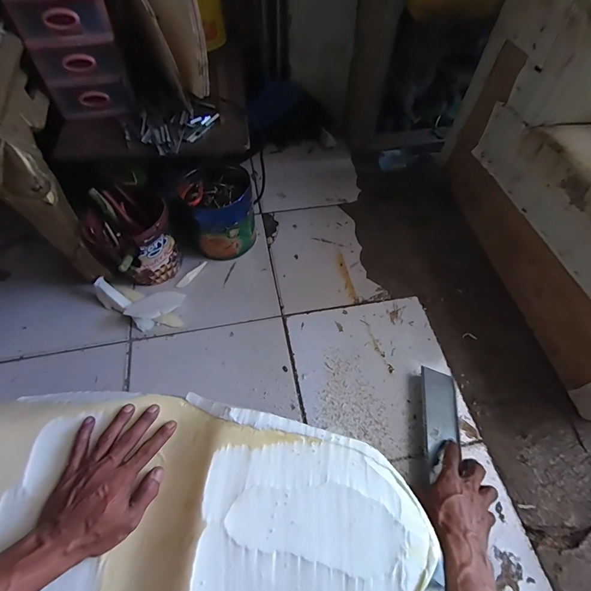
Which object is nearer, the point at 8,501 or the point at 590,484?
the point at 8,501

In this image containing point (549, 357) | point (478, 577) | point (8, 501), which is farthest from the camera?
point (549, 357)

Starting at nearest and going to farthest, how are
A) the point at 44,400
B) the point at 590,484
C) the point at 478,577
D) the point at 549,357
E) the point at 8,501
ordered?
the point at 478,577
the point at 8,501
the point at 44,400
the point at 590,484
the point at 549,357

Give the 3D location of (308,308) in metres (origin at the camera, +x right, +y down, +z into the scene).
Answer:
(0.028, 0.027, 0.698)

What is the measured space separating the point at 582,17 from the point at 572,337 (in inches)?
20.14

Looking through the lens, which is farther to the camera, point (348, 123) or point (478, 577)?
point (348, 123)

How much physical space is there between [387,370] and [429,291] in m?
0.218

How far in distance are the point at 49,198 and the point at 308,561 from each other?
0.605 m

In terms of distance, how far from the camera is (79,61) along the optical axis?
553 mm

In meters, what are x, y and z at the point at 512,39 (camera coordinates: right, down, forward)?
(0.417, -0.491, 0.642)

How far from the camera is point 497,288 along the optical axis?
2.418 feet

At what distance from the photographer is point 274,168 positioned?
3.063 feet

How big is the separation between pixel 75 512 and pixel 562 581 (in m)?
0.659

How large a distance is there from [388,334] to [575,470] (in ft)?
1.211

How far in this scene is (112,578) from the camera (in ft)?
1.245

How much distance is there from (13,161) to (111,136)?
0.596ft

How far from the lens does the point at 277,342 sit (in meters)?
0.653

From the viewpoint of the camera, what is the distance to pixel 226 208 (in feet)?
2.137

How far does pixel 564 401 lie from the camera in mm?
611

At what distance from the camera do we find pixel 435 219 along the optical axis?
0.828 m

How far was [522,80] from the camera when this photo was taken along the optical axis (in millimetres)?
639

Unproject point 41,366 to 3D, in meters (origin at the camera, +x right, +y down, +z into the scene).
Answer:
(-0.460, 0.128, 0.605)

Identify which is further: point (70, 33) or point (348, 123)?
point (348, 123)
